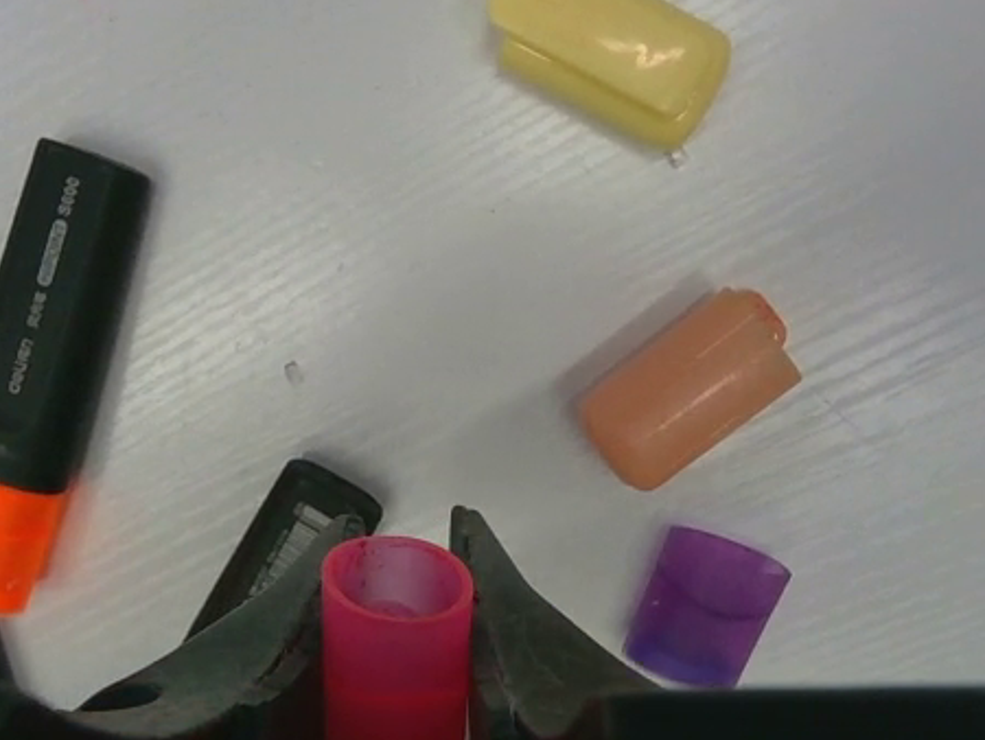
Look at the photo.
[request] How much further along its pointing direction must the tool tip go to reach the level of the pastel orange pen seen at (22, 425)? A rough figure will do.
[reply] 37 mm
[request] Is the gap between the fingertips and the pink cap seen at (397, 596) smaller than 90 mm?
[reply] yes
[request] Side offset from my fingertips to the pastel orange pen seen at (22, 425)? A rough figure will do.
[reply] 84 mm left
